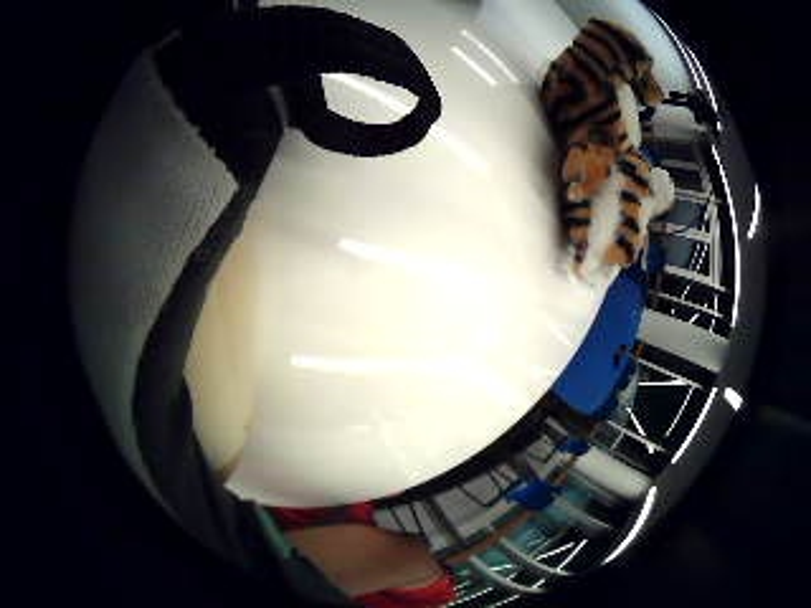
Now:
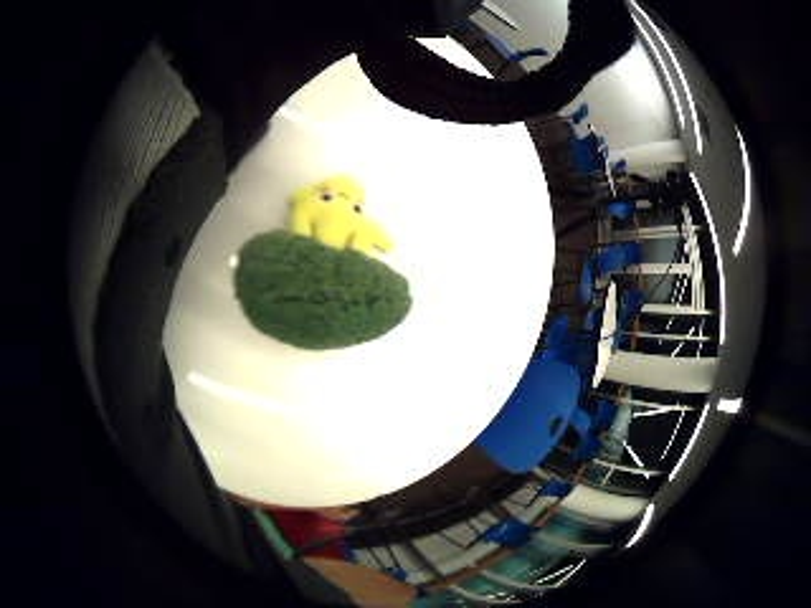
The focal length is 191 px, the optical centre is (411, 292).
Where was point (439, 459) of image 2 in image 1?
[556, 368]
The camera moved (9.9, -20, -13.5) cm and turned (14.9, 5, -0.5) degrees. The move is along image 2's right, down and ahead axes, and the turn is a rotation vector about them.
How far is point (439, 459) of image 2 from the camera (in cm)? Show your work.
In image 1: (556, 368)
Lens distortion: too large to triangulate
Depth by eye ≈ 30.1 cm
